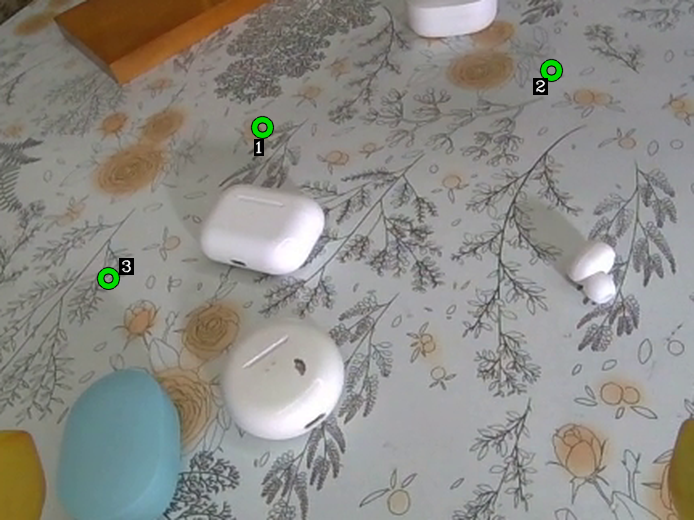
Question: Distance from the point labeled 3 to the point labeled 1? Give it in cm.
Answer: 12.8

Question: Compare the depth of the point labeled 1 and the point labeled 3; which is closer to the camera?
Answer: point labeled 3

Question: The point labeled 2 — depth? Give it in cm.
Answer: 35.9

